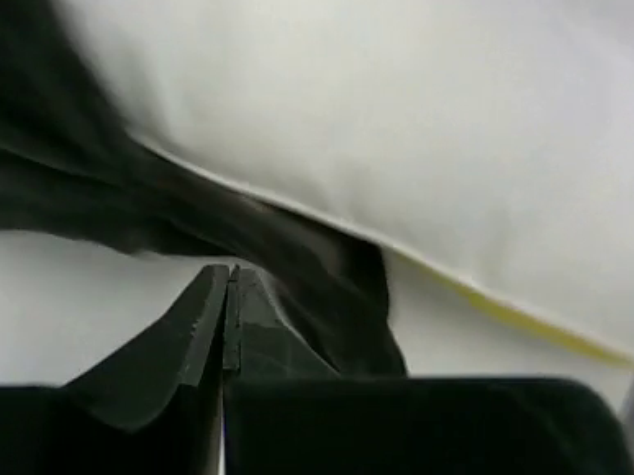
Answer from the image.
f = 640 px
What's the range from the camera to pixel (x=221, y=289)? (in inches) 5.0 in
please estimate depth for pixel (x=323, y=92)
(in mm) 270 mm
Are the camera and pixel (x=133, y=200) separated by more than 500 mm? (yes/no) No
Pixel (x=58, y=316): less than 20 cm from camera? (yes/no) No
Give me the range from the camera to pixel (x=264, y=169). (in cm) 26.9 cm
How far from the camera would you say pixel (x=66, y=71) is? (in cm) 24.0 cm
